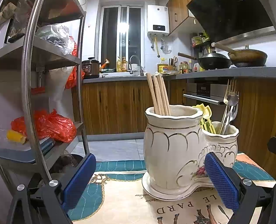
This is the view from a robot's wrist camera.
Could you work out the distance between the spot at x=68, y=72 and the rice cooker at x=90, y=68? roughly 808 mm
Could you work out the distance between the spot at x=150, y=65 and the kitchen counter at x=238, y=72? roughly 1694 mm
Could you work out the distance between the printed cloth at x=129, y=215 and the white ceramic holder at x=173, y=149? roughly 127 mm
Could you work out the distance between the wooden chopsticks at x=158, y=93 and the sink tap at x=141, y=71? roughly 1840 mm
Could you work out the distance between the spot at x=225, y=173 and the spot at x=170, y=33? roughly 2242 mm
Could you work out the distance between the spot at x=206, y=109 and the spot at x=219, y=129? roughly 50 mm
